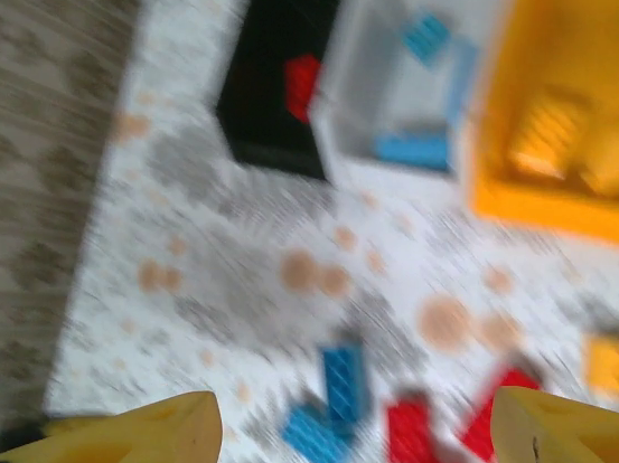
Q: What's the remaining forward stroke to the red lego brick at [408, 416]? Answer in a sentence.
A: The approach depth from the fingertips to the red lego brick at [408, 416] is about 168 millimeters.
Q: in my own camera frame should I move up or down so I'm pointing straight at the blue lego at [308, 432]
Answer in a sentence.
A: For the fingers to point right at the blue lego at [308, 432], the wrist-cam view says move down.
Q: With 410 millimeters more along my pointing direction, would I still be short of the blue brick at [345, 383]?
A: no
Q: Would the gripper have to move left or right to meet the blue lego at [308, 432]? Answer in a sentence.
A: To reach the blue lego at [308, 432], the hand has to go left.
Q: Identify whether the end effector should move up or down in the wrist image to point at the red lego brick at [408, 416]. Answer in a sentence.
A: In the camera picture, the vertical way to aim at the red lego brick at [408, 416] is down.
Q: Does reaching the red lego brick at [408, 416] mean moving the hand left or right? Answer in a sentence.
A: With the gripper as reference, the red lego brick at [408, 416] sits to the right.
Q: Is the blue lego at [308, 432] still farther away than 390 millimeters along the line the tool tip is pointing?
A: no
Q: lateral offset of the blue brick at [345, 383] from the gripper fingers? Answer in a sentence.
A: The lateral move that lines the hand up with the blue brick at [345, 383] is 4 millimeters left.
